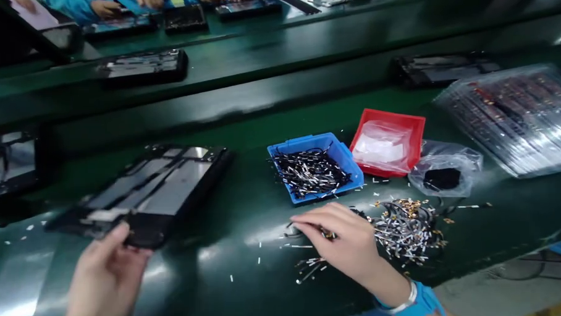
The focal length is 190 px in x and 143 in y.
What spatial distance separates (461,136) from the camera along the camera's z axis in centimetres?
40.4

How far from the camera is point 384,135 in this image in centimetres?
38.4

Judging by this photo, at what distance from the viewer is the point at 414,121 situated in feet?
1.147

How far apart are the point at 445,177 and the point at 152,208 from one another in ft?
1.540

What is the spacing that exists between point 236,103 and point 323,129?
0.254 m

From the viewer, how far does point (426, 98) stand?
1.536ft

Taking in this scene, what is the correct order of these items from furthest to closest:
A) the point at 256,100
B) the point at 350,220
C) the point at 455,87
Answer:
the point at 256,100, the point at 455,87, the point at 350,220

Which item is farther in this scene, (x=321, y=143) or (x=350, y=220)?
(x=321, y=143)

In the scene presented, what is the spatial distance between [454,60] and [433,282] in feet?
2.199

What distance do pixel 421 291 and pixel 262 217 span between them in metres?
0.238

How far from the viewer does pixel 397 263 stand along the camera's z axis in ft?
0.835

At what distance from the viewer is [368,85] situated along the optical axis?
1.717ft

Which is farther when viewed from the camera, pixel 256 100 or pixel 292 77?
pixel 292 77

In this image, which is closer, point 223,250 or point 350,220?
point 350,220

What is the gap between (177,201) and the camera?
0.842 feet

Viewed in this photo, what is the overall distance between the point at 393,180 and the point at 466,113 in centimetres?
23.9

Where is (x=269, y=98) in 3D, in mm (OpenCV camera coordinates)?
(-29, -203, 537)

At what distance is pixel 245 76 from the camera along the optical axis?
59.8 centimetres

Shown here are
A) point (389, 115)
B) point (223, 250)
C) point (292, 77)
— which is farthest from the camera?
point (292, 77)

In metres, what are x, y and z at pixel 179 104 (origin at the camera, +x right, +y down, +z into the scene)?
(-0.271, -0.186, 0.551)

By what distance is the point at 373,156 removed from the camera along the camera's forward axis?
1.200 ft

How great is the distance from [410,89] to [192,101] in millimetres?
556

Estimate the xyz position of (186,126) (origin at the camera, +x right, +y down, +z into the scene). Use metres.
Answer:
(-0.224, -0.095, 0.476)
